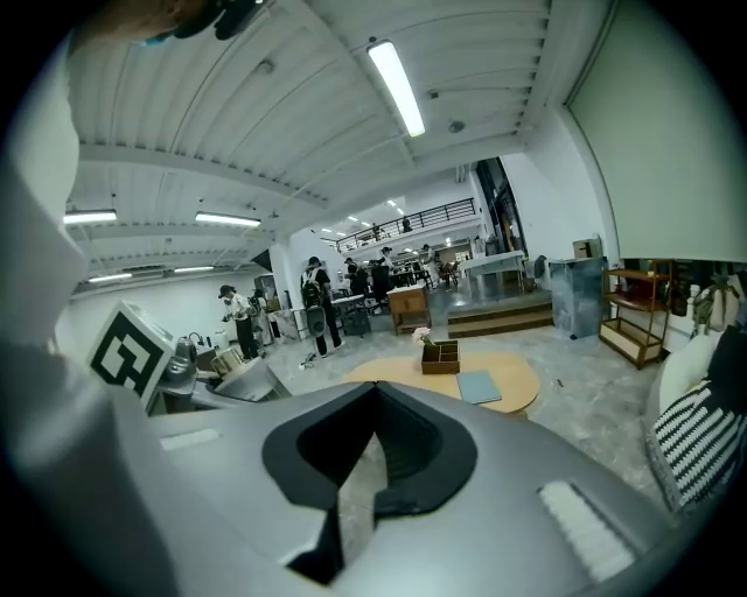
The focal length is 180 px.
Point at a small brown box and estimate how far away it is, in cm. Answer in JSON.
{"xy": [441, 357], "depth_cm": 85.8}
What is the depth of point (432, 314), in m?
2.91
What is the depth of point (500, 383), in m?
0.61
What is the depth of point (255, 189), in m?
2.20
